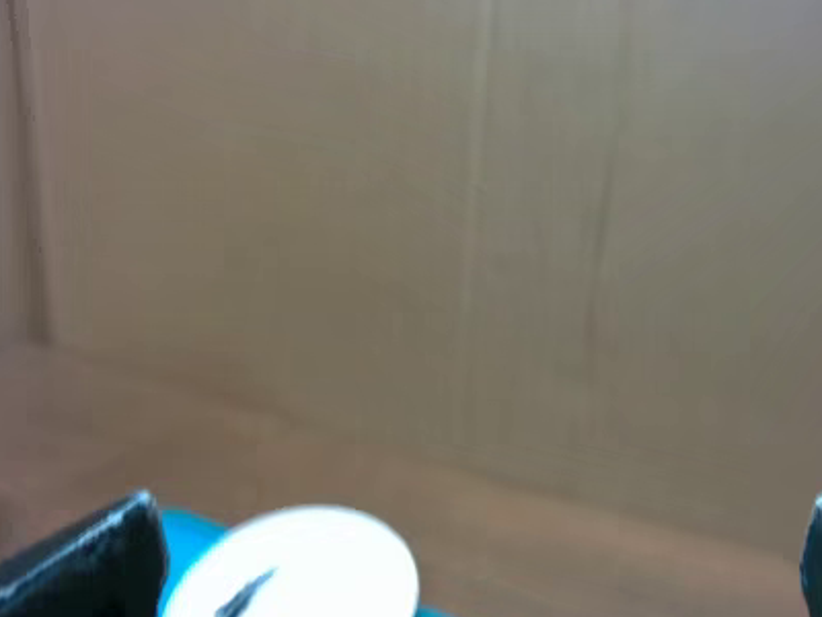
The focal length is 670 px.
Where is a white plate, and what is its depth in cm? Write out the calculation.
Location: (313, 576)
Opposite edges: (181, 582), (418, 582)
Size in pixels = 418 − 181 = 237 px
Physical size ≈ 19.1 cm
Depth = focal length × physical size / size in pixels = 670 × 19.1 / 237 = 54.0 cm
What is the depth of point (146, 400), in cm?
87.2
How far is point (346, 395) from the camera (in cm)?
80.3
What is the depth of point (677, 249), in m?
0.608
